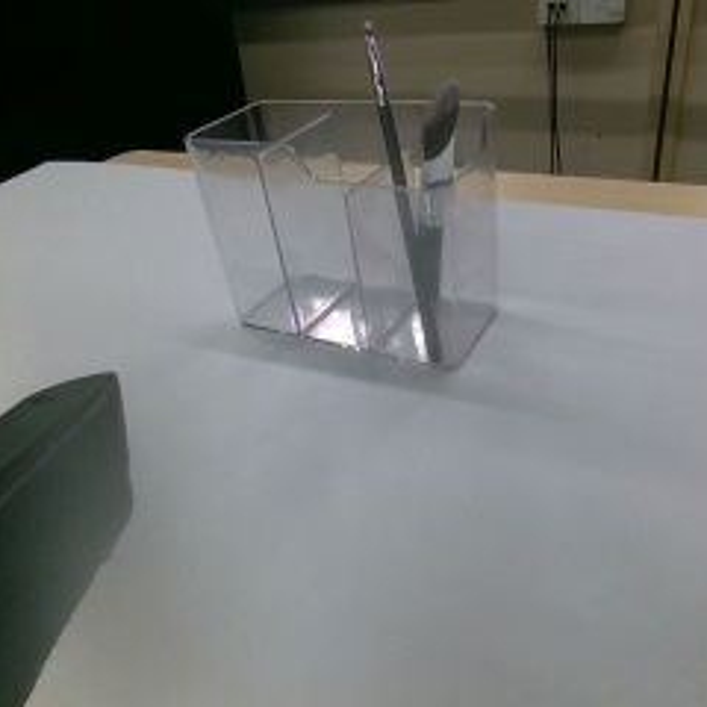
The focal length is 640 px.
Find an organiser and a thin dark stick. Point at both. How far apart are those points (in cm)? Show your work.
Organiser: pixel (349, 228), depth ≈ 26.4 cm
Thin dark stick: pixel (393, 163), depth ≈ 28.2 cm
Gap across the image ≈ 3.7 cm
Depth gap = 28.2 - 26.4 = 1.8 cm
Distance = √(gap across the image² + depth gap²) = √(3.7² + 1.8²) = 4.1 cm
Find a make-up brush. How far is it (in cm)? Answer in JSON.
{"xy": [431, 163], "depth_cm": 22.6}
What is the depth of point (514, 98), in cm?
145.4
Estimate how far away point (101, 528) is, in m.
0.08
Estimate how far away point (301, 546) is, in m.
0.22
